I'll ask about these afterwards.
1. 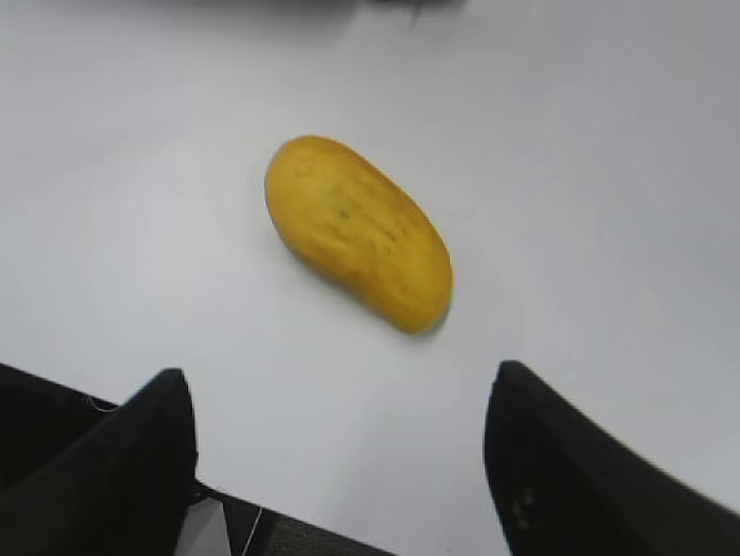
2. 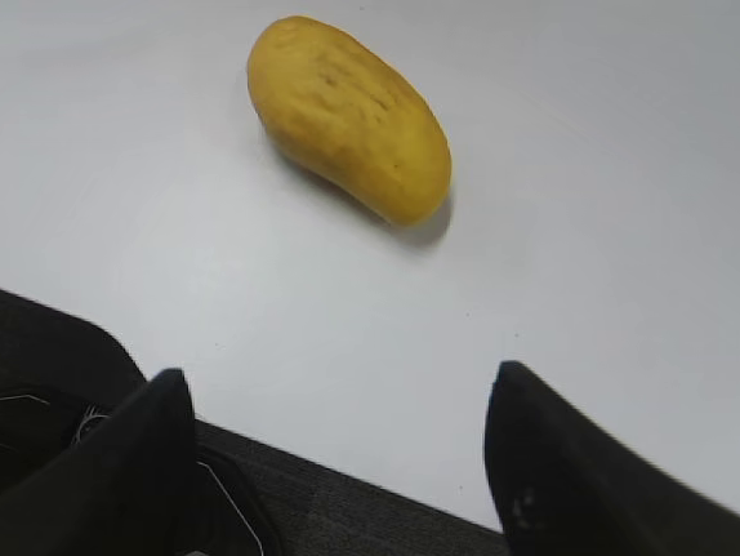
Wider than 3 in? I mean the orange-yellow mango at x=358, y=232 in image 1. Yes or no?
no
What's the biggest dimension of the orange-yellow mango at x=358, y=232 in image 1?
4 in
